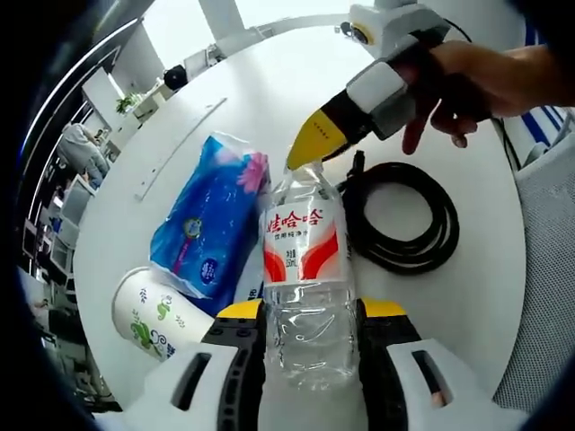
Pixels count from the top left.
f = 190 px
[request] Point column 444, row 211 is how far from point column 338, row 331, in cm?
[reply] about 13.9 centimetres
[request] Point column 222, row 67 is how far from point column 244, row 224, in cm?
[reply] about 88.6 centimetres
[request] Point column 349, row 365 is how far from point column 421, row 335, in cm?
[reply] about 6.8 centimetres
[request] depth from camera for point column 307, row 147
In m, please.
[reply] about 0.120 metres
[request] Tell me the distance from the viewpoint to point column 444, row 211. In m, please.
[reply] about 0.142 metres
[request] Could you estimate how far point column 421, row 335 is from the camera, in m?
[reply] about 0.108 metres
